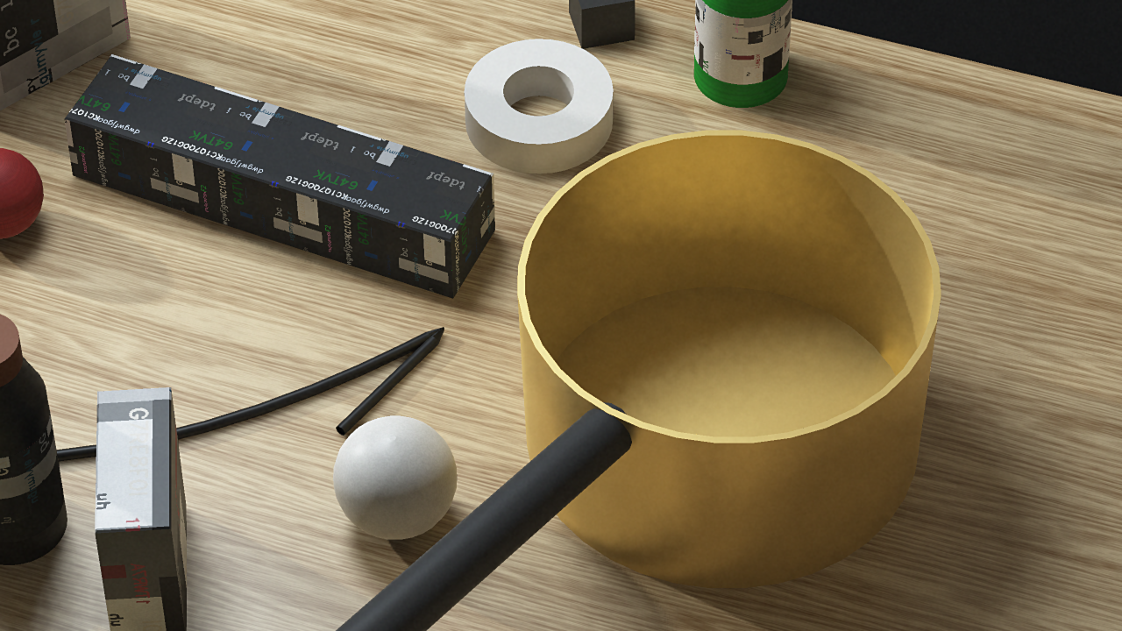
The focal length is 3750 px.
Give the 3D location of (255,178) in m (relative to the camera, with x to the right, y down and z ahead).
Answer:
(-0.132, -0.059, 1.625)

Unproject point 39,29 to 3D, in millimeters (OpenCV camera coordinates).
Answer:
(-235, -129, 1690)

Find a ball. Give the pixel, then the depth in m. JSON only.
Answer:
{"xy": [394, 478], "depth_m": 1.503}

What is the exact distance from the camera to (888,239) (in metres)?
1.55

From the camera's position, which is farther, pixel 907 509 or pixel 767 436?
pixel 907 509

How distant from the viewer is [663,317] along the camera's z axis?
1.61 m

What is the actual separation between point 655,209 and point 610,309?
0.06m

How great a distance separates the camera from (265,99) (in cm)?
171.0

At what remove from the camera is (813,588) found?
1.52m

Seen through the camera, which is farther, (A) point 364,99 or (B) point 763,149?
(A) point 364,99

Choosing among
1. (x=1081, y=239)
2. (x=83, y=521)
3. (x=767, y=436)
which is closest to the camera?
(x=767, y=436)

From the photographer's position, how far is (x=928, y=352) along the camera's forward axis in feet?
4.90

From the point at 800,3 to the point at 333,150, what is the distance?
573 mm

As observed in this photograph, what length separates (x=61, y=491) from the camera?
5.019 ft

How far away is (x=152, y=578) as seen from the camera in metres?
1.47

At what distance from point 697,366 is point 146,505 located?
26.6 cm

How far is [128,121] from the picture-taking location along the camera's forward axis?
1.65 meters

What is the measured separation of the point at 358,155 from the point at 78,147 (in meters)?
0.13

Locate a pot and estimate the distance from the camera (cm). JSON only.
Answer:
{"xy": [709, 343], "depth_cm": 160.4}
